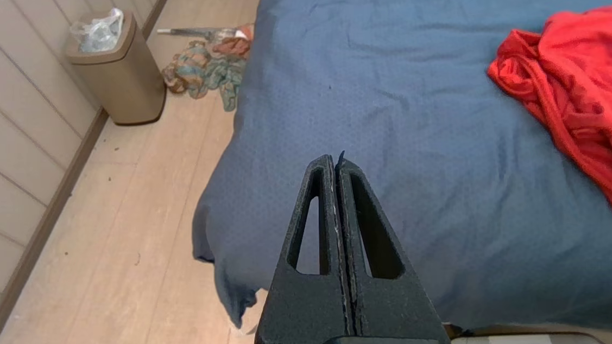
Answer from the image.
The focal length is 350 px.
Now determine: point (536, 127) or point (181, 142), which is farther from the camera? point (181, 142)
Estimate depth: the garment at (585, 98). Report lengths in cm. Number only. 38.0
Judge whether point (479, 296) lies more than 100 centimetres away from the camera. no
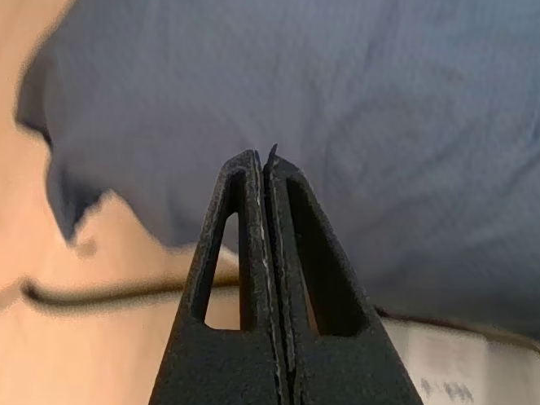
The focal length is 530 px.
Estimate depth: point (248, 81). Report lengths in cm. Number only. 35.2
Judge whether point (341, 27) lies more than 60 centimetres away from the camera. no
